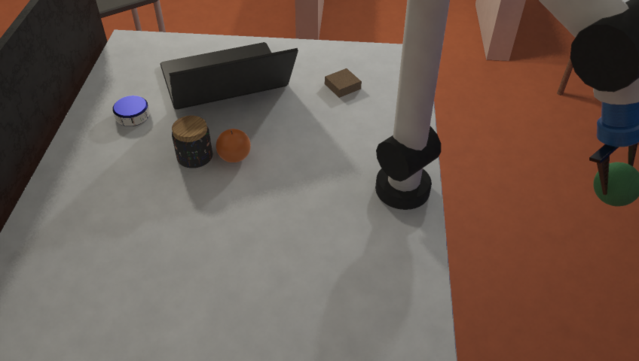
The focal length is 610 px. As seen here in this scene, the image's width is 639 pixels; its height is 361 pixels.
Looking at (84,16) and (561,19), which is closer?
(561,19)

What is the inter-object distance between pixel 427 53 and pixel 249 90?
2.061 feet

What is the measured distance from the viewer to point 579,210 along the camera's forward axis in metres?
2.397

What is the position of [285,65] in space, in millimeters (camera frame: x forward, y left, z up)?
(1493, 84, 280)

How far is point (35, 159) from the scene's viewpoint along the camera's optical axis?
146.1cm

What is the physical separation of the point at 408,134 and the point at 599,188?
0.389 metres

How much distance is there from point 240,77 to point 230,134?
7.13 inches

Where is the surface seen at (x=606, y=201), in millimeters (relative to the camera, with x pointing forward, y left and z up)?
(910, -427, -31)

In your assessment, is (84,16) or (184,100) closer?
(184,100)

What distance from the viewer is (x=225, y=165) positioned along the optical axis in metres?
1.408

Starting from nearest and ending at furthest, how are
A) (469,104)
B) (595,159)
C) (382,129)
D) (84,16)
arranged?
(595,159) < (382,129) < (84,16) < (469,104)

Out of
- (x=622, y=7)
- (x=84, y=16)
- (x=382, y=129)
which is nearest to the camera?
(x=622, y=7)

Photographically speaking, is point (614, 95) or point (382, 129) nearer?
point (614, 95)

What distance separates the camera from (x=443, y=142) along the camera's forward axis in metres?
2.663

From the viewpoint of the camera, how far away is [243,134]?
1381mm

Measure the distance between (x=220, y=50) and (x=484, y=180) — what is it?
1.296 metres

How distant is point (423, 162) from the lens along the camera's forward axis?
4.074ft

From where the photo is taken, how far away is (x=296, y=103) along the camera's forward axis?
156.7cm

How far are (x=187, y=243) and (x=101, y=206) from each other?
0.731ft

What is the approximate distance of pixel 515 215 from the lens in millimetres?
2375

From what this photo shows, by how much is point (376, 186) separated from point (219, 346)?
19.04 inches

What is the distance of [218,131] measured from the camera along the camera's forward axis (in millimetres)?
1487

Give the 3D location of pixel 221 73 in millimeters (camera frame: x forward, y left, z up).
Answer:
(1425, 229, 250)
